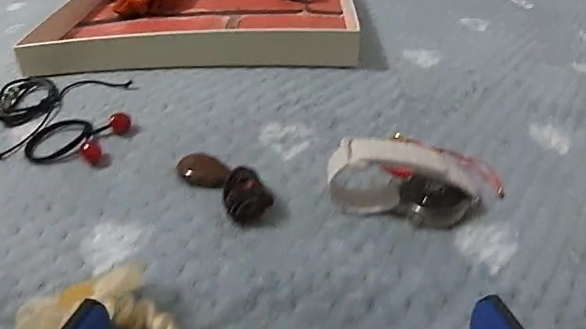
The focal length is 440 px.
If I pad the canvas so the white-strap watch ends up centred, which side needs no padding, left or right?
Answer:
Left.
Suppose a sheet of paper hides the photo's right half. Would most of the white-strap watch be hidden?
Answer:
Yes.
